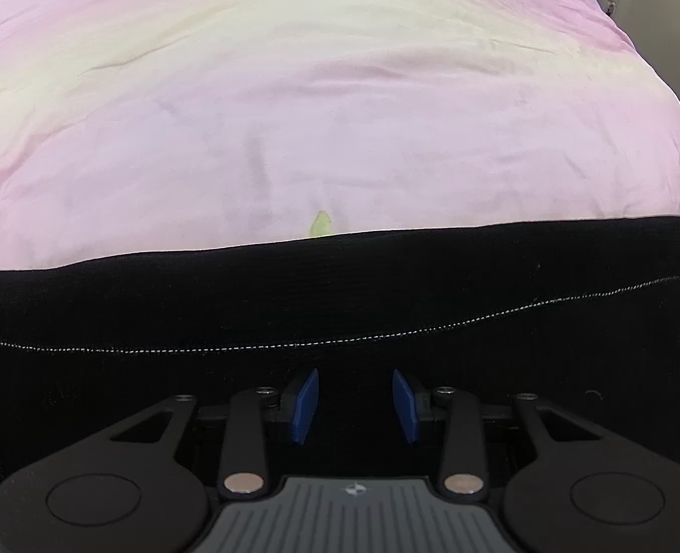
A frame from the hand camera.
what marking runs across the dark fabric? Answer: a thin line of white stitching
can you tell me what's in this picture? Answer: an open gripper with blue-tipped fingers is over a piece of black fabric lying on a pink and pale yellow cloth.
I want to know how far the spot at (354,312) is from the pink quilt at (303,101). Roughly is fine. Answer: 6 in
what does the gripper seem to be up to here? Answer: it looks like it's about to handle or fold a piece of cloth laid out in front of it.
